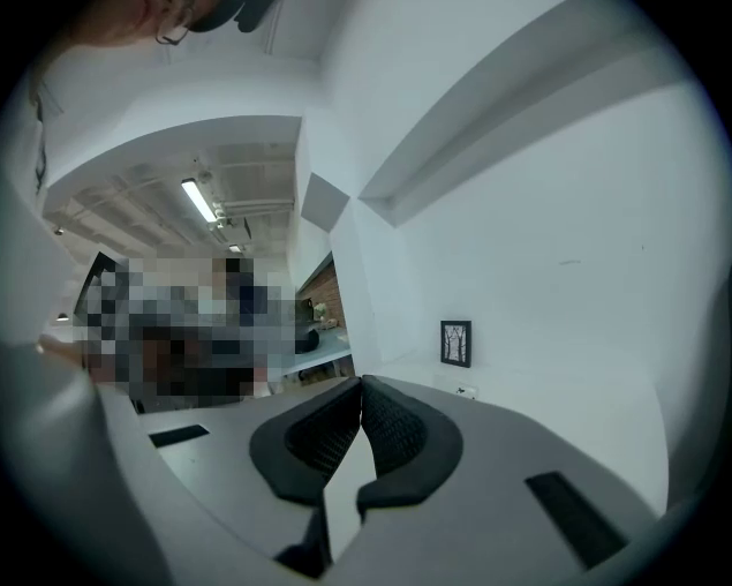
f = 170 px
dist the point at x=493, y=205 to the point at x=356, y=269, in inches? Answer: Just about 22.0 in.
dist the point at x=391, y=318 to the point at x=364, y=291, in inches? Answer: Just about 6.3 in.
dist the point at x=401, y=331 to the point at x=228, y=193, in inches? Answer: Just about 129.3 in.
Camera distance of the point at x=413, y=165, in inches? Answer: About 21.0 in from the camera.
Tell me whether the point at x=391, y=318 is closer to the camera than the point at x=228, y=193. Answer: yes
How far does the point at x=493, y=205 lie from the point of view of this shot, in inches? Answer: It's 15.0 in away.
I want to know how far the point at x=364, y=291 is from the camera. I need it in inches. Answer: I'd say 28.6 in.
